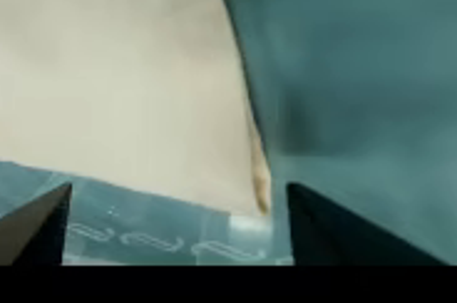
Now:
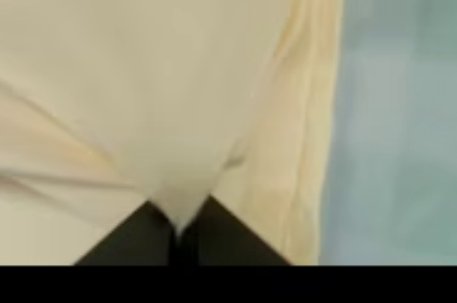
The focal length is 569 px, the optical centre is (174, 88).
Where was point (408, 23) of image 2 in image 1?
out of view
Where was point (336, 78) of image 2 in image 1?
out of view
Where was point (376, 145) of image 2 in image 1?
out of view
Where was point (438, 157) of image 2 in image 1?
out of view
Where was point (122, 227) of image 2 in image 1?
on the gripper
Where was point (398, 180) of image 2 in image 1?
out of view
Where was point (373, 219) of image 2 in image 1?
out of view
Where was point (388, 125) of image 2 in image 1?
out of view
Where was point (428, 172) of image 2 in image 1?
out of view
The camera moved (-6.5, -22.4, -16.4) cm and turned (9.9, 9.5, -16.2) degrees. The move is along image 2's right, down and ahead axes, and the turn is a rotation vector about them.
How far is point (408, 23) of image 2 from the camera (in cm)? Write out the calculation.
Same point in image 1: out of view, so can't triangulate
Depth by eye ≈ 20.8 cm
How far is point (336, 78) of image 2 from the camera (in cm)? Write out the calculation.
Same point in image 1: out of view, so can't triangulate
Depth by eye ≈ 22.7 cm
